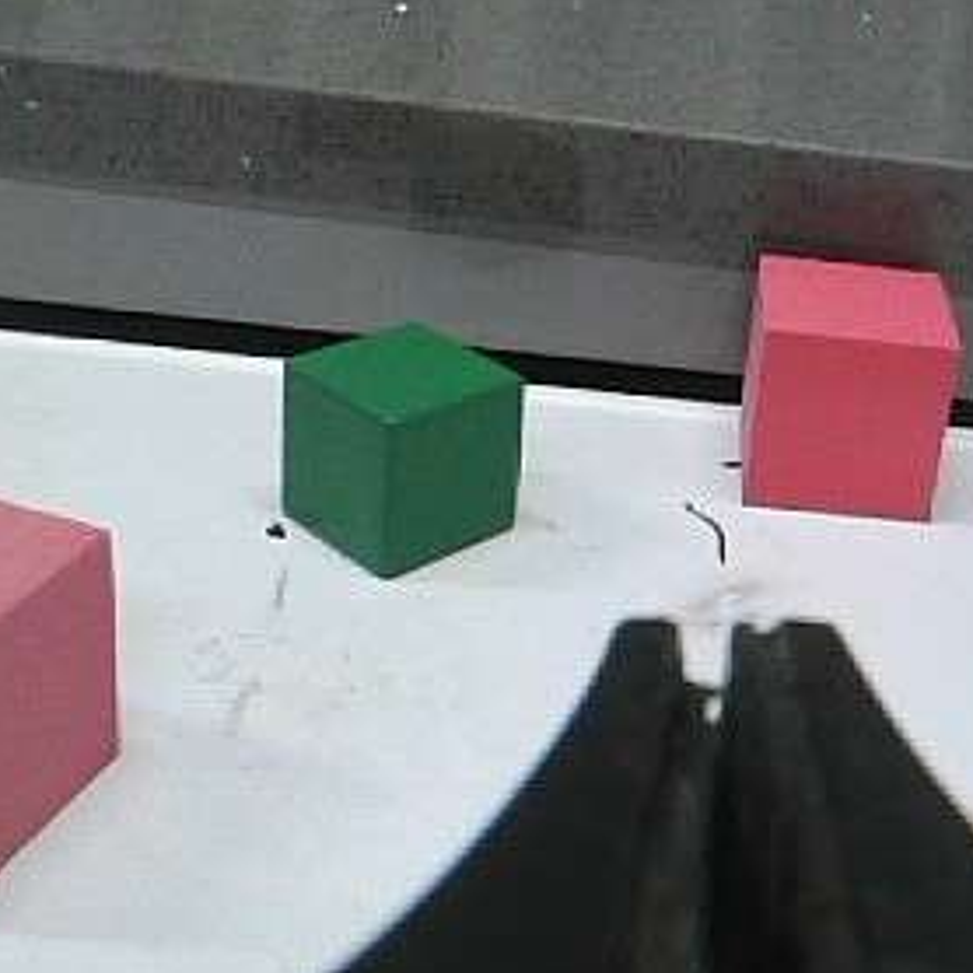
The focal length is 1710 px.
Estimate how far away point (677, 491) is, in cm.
52.6
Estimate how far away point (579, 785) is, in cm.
9.1
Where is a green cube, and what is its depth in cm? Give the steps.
Location: (404, 428)
Edges: (404, 327), (404, 572)
Size in pixels = 572 - 327 = 245 px
Actual size ~ 7.0 cm
Depth = focal length * actual size / size in pixels = 1710 * 7.0 / 245 = 48.9 cm
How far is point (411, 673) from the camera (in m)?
0.428
